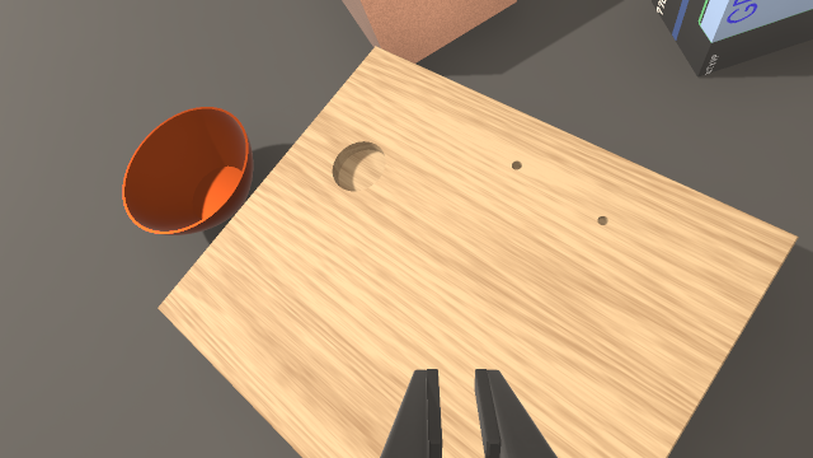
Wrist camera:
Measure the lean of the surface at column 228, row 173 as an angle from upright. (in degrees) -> Roughly 89°
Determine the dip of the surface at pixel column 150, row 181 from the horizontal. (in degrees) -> Roughly 61°
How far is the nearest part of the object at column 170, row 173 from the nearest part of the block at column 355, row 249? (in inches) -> Roughly 0.7 inches
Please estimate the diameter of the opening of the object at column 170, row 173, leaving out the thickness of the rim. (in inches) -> Roughly 3.1 inches
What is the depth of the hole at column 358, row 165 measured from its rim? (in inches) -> Roughly 0.3 inches
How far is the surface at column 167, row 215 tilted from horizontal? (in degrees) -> Roughly 56°
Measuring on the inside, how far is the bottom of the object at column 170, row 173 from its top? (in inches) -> Roughly 1.3 inches
